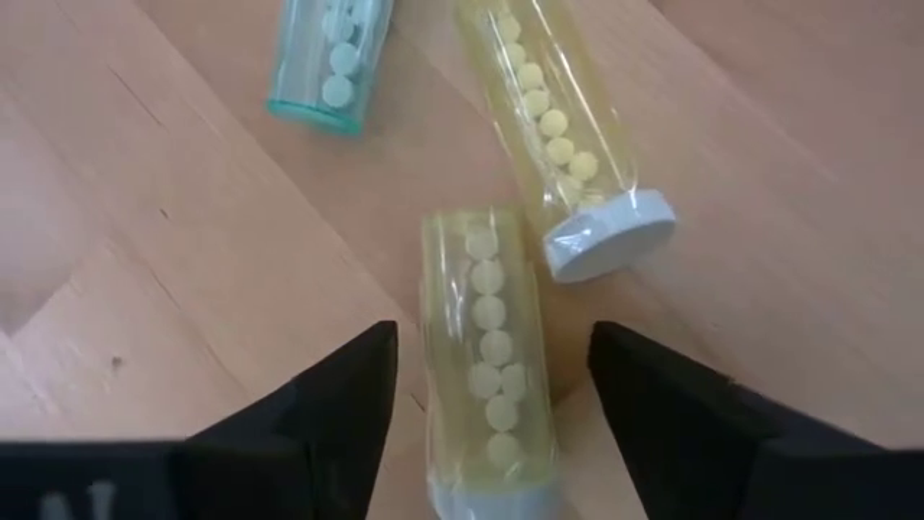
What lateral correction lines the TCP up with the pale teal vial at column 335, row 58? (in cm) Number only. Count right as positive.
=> -3.9
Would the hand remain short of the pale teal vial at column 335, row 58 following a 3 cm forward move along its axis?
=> No
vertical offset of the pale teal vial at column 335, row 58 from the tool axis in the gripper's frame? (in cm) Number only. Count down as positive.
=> -6.1
